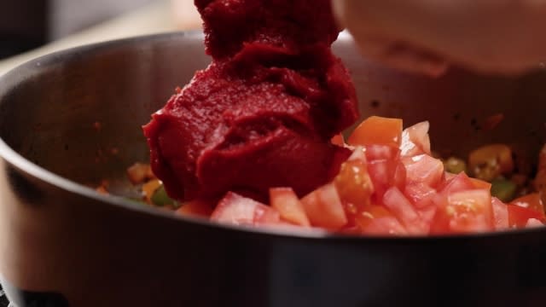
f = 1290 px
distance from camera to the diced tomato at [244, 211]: 44.0 cm
